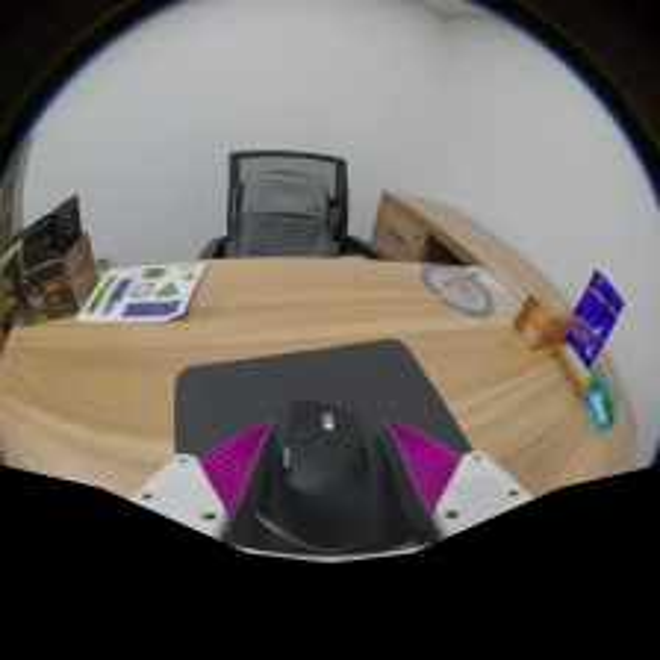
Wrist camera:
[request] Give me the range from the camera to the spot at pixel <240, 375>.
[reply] About 227 mm.
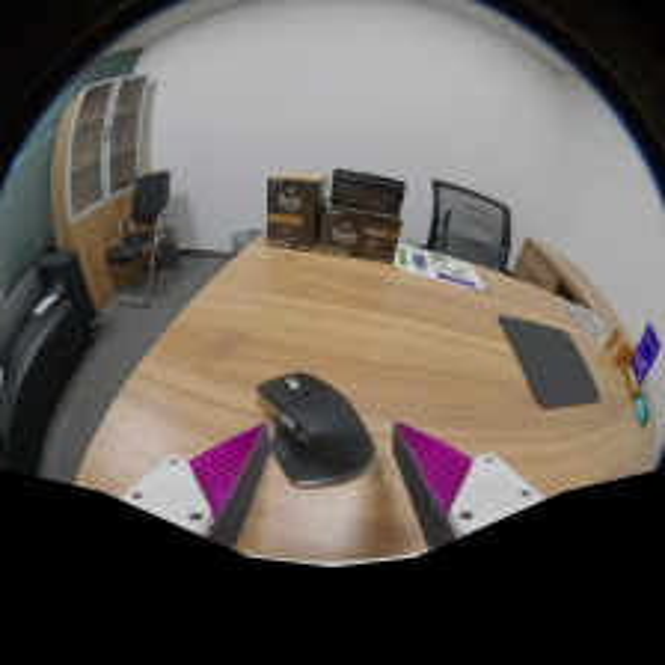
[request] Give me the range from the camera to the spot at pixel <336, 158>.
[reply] About 1363 mm.
